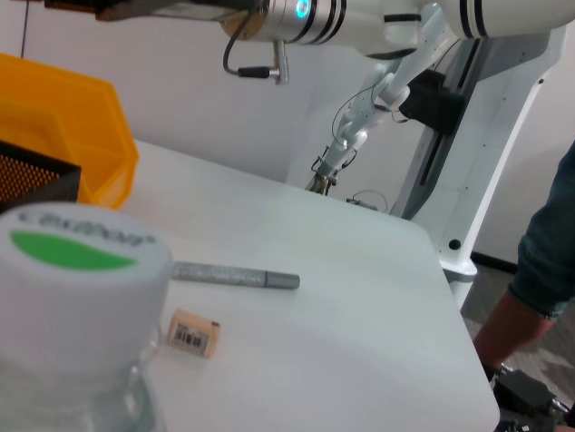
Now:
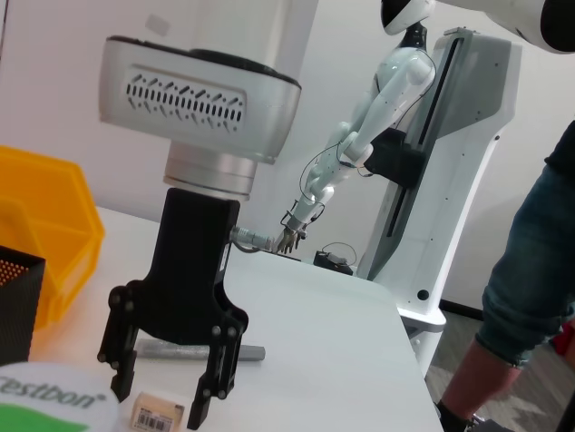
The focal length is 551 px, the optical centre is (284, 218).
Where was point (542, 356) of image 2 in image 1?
[573, 310]
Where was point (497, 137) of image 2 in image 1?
[541, 80]
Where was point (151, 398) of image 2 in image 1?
[188, 315]
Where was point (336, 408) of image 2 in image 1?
[372, 335]
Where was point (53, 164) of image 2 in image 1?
[86, 83]
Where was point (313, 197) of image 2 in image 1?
[345, 142]
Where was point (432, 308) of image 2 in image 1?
[463, 258]
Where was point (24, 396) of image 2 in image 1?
[66, 229]
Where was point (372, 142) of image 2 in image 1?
[409, 84]
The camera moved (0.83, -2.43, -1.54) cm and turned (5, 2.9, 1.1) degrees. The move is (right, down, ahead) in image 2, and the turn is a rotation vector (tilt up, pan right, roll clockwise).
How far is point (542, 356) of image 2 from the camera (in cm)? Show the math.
Same point in image 1: (573, 310)
Lens distortion: small
With the camera's turn undone = (573, 310) rotated by (-5, -2.9, -1.1) degrees = (545, 352)
Shift in y = 352 − 356 = -4 px, too small to triangulate
Depth by eye ≈ 302.7 cm
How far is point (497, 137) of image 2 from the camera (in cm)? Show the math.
Same point in image 1: (541, 80)
Lens distortion: small
With the camera's turn undone = (541, 80) rotated by (-5, -2.9, -1.1) degrees = (501, 128)
Shift in y = 128 − 137 = -9 px, too small to triangulate
Depth by eye ≈ 190.1 cm
